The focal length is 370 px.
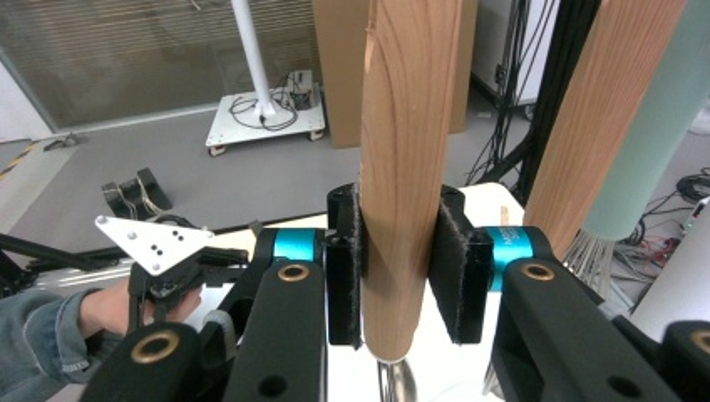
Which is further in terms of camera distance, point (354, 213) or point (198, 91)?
point (198, 91)

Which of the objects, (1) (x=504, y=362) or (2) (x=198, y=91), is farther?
(2) (x=198, y=91)

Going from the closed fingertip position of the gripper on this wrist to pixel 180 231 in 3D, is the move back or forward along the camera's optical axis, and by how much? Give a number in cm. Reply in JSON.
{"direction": "forward", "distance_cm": 20.7}

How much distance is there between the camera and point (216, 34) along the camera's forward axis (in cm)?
227.6

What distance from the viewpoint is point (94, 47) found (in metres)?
2.23

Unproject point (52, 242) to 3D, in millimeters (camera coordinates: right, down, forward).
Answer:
(-1365, 190, 1628)

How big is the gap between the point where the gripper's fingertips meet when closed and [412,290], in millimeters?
23

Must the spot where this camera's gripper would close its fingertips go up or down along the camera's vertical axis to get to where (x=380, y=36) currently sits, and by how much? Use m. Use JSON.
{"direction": "up", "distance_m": 0.038}

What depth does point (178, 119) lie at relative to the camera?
8.128 ft

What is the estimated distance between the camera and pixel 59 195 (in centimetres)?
191.2

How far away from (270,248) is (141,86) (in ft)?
9.26

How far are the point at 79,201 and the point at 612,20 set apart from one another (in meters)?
2.30

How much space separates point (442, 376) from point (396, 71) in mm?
410

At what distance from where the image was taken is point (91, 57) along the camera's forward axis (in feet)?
7.42

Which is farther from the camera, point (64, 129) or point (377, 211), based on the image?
point (64, 129)

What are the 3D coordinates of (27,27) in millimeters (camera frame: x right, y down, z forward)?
(-1922, -1012, 2128)

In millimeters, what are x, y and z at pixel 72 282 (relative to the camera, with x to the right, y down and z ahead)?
(-1131, 329, 1445)

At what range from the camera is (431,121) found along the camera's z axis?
75mm

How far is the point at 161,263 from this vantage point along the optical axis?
301mm

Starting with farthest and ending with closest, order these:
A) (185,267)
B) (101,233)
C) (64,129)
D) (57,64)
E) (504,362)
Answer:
1. (64,129)
2. (57,64)
3. (101,233)
4. (185,267)
5. (504,362)

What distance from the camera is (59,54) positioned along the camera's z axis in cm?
222.8

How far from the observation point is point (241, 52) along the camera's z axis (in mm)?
2361

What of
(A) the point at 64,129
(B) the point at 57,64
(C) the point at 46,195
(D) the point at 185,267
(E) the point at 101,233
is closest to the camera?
(D) the point at 185,267

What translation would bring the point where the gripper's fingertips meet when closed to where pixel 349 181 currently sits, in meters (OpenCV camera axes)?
(-0.038, -0.094, 1.644)

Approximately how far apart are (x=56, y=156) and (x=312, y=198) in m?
1.78

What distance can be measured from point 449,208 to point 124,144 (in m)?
2.66

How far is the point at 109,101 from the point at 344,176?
181.1 centimetres
